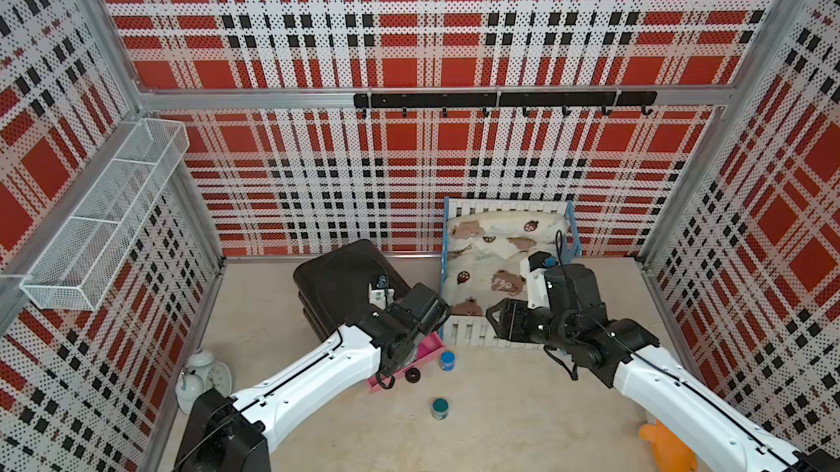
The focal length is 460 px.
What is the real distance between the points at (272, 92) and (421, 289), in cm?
55.8
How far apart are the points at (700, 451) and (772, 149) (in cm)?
68.1
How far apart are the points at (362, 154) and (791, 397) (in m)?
0.969
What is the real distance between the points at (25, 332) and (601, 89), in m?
1.087
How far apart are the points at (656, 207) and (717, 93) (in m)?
0.298
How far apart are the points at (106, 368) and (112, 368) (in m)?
0.012
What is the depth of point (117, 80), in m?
0.866
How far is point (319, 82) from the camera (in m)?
0.909
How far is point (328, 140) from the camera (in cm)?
102.1
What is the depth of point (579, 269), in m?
0.624
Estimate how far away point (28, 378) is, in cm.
67.2
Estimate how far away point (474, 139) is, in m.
1.022
